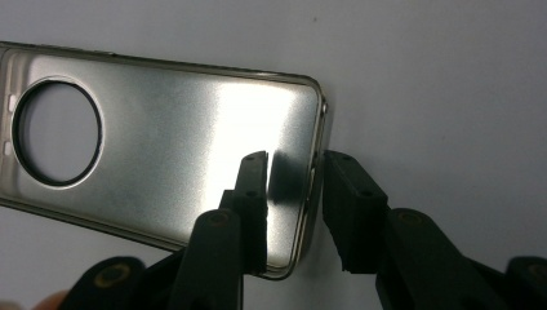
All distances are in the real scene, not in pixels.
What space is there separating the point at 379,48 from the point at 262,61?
0.047 m

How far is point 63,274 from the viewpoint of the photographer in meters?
0.146

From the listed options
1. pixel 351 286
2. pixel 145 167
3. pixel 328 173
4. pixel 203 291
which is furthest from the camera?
pixel 145 167

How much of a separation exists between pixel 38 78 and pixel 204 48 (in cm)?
9.9

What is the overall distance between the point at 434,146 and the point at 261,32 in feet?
0.268

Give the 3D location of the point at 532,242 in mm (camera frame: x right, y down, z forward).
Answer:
(88, 29, 95)

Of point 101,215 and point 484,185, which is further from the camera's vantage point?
point 101,215

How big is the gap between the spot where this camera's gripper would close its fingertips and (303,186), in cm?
0.6

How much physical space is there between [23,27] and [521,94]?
23.3cm

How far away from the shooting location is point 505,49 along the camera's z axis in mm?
96

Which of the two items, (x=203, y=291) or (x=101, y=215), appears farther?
(x=101, y=215)

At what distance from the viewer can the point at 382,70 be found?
0.106 metres

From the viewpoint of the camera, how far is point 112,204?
138 millimetres

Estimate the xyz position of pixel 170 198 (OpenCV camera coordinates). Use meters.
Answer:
(-0.048, 0.020, 0.130)

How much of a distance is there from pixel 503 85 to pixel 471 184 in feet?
0.117

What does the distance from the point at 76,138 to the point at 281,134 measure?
0.356 feet

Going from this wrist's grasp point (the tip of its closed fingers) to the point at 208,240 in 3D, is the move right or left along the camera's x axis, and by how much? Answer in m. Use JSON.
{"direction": "left", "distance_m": 0.024}

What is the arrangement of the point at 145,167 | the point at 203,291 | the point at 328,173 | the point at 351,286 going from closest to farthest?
1. the point at 203,291
2. the point at 328,173
3. the point at 351,286
4. the point at 145,167

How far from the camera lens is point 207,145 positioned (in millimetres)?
125

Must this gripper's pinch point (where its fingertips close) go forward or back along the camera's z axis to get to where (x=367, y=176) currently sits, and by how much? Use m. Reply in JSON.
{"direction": "back", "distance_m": 0.036}

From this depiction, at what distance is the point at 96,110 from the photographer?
140 mm

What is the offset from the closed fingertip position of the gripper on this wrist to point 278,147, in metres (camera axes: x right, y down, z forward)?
(-0.008, -0.011, 0.003)

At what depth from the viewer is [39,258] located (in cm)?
15.0

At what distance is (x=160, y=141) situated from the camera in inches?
5.15

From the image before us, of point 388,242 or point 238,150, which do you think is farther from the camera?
point 238,150

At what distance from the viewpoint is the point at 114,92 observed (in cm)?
13.7

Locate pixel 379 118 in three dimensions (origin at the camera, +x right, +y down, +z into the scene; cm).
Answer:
(4.0, -1.4, 10.7)
